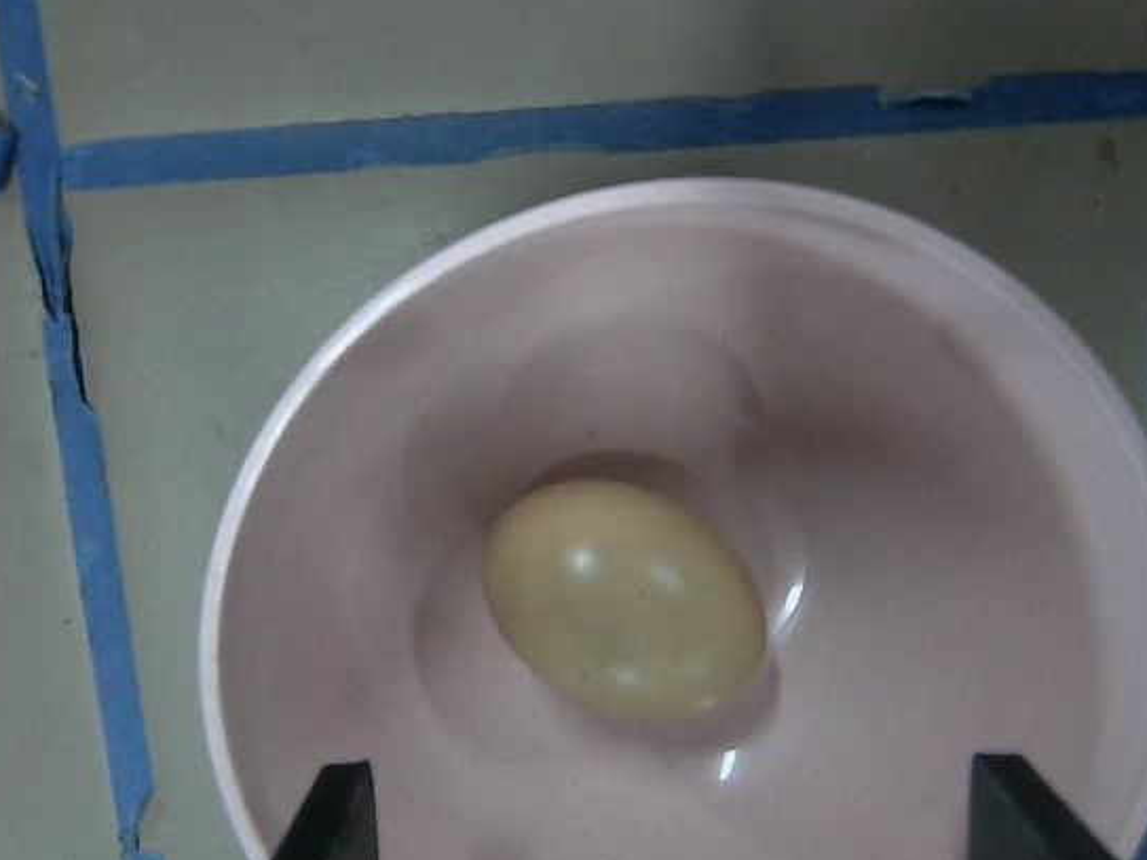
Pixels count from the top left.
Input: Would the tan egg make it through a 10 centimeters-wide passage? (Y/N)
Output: Y
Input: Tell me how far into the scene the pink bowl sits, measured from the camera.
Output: 17.7 centimeters
